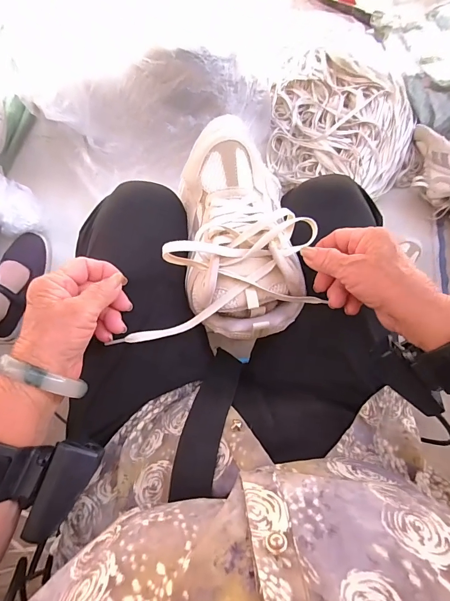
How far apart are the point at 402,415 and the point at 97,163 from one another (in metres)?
0.71

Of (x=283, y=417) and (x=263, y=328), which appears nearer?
(x=283, y=417)

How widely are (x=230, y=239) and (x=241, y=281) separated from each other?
4.1cm

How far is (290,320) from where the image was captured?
37.3cm

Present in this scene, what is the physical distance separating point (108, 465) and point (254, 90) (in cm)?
66.5

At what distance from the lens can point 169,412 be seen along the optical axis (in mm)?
316

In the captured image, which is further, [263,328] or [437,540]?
[263,328]

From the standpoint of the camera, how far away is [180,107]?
0.60 meters

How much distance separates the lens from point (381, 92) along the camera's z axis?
30.01 inches

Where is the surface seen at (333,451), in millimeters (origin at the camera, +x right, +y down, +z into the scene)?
(82, 114, 271)

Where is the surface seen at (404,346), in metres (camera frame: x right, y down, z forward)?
(0.155, 0.040, 0.308)

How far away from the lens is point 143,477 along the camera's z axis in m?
0.27

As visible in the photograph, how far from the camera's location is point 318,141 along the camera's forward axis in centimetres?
76.3

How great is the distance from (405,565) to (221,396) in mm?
180

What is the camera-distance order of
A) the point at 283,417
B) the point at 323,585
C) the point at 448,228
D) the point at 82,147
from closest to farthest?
the point at 323,585 < the point at 283,417 < the point at 82,147 < the point at 448,228

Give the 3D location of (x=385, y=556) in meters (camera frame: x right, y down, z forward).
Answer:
(0.075, 0.121, 0.169)

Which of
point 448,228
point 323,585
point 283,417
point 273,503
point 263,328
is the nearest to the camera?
point 323,585

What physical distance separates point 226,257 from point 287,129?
0.61 meters

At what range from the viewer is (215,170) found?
0.36 meters

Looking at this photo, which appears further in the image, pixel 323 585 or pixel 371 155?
pixel 371 155

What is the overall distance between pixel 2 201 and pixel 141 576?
30.40 inches

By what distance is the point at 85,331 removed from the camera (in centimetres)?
27.6

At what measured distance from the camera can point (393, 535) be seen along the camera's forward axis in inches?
6.94
